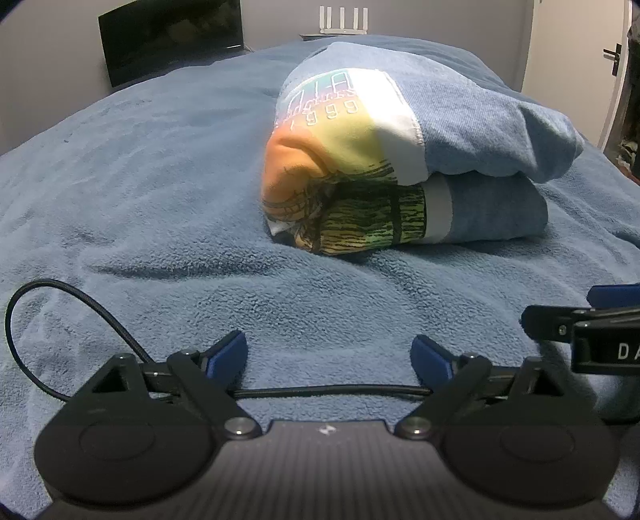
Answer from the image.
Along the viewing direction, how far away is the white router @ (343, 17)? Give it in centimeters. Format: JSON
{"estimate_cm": 133.7}
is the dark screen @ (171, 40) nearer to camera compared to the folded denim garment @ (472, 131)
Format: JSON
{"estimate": false}
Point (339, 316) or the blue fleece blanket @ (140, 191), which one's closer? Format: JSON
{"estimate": "point (339, 316)"}
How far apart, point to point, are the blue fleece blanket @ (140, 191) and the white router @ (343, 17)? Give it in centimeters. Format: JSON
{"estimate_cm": 182.1}
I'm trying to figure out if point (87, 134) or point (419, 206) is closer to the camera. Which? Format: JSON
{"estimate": "point (419, 206)"}
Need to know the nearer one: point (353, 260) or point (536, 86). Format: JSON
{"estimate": "point (353, 260)"}
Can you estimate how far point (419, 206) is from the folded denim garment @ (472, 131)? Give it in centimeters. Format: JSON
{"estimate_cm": 6.4}
